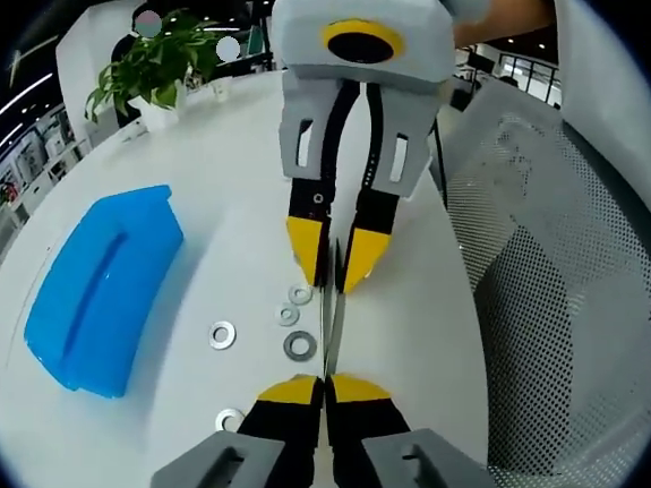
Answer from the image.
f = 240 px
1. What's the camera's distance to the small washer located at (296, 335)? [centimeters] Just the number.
13.8
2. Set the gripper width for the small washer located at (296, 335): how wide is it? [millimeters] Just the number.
19
